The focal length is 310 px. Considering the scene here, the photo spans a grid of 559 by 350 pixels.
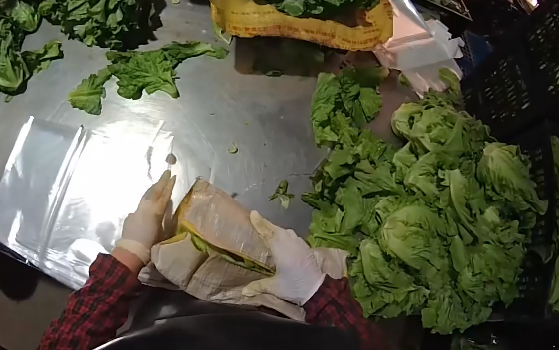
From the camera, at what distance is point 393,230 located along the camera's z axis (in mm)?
587

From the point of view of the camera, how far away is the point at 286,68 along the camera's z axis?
0.80 meters

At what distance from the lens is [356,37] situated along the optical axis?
72.2 cm

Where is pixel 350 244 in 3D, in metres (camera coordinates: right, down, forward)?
(0.160, 0.151, 0.649)

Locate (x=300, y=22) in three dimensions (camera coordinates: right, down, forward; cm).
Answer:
(6.5, -36.9, 68.2)

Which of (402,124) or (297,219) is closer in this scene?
(297,219)

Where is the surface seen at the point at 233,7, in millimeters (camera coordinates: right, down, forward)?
(-99, -417, 671)

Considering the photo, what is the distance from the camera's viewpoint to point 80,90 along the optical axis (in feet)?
2.12

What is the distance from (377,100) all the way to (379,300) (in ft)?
1.71

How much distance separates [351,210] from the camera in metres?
0.66

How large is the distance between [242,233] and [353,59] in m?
0.64

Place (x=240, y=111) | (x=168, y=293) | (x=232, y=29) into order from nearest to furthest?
(x=168, y=293)
(x=232, y=29)
(x=240, y=111)

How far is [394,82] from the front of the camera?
2.947 feet

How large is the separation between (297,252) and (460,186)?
395 millimetres

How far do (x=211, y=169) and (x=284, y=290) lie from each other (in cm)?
33.3

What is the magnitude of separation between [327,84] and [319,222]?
35.2cm

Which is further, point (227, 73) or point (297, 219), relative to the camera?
point (227, 73)

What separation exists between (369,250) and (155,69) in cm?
67.6

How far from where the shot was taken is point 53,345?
267 millimetres

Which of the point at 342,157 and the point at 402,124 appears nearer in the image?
the point at 342,157

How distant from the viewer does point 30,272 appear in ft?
3.47

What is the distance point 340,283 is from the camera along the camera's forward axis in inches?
17.62

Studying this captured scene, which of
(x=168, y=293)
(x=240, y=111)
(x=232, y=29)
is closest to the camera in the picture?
(x=168, y=293)
